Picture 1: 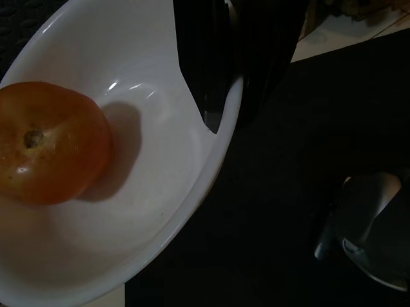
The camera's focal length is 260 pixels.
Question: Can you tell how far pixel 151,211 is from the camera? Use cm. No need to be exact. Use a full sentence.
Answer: The estimated depth of pixel 151,211 from the camera is 12 centimeters.

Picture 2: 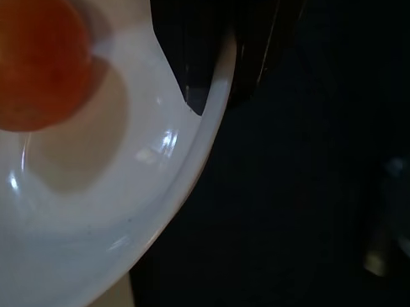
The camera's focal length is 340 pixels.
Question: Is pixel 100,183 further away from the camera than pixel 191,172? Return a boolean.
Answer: True

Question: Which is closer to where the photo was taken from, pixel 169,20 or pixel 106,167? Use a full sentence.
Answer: The nearer to the camera, of pixel 169,20 and pixel 106,167, is pixel 169,20.

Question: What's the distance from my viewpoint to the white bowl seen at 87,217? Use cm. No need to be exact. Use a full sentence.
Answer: The distance from the camera to the white bowl seen at 87,217 comes out to 13 centimeters.

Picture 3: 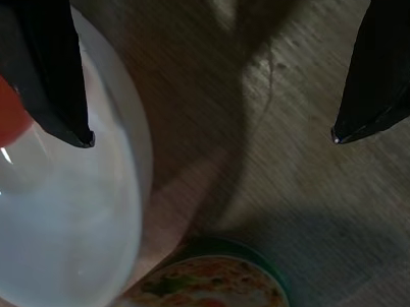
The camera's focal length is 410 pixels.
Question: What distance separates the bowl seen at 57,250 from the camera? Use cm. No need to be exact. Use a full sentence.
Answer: The range from the camera to the bowl seen at 57,250 is 18 centimeters.

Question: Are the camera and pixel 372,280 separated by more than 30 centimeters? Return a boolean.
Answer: False

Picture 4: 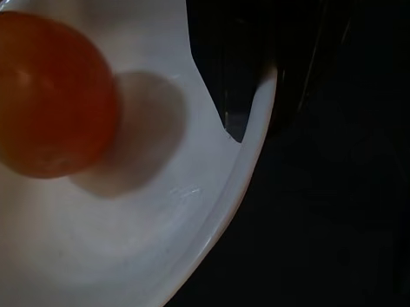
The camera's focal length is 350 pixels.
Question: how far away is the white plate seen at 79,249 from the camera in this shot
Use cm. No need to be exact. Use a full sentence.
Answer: Looking through the camera, the white plate seen at 79,249 is about 14 centimeters away.

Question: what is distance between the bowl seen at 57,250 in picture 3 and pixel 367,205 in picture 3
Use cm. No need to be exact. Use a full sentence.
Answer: A string stretched from the bowl seen at 57,250 in picture 3 to pixel 367,205 in picture 3 would measure 13 centimeters.

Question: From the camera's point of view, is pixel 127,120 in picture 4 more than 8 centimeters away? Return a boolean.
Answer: True

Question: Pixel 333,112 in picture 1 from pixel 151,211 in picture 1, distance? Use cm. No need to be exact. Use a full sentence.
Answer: Pixel 151,211 in picture 1 lies at a distance from pixel 333,112 in picture 1 of about 52 centimeters.

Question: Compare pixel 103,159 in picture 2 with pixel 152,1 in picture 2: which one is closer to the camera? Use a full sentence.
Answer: Looking at pixel 103,159 in picture 2 and pixel 152,1 in picture 2, the camera sits closer to pixel 152,1 in picture 2.

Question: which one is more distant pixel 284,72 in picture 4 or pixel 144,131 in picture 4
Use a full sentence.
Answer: When pixel 284,72 in picture 4 and pixel 144,131 in picture 4 are compared by camera distance, the farther is pixel 144,131 in picture 4.

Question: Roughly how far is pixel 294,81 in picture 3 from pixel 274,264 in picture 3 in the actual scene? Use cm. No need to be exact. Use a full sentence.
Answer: From pixel 294,81 in picture 3 to pixel 274,264 in picture 3 it is 7 centimeters.

